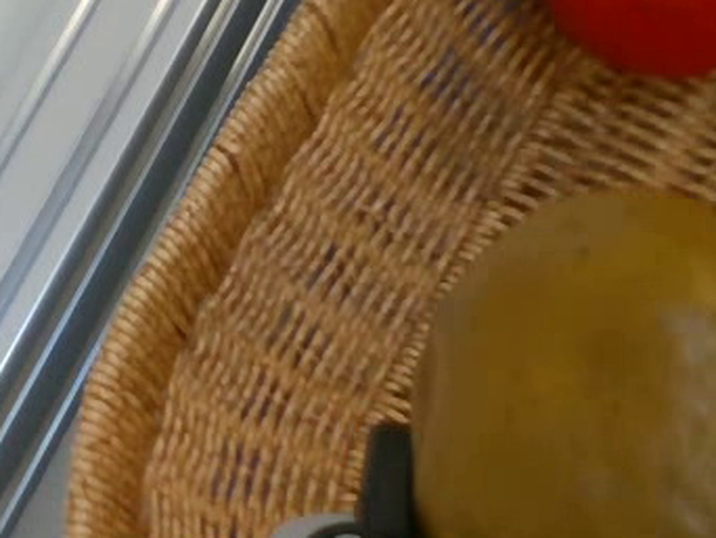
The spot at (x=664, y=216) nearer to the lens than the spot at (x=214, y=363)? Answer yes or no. yes
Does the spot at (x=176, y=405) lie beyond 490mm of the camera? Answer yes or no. no
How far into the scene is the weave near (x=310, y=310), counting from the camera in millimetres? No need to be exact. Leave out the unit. 344
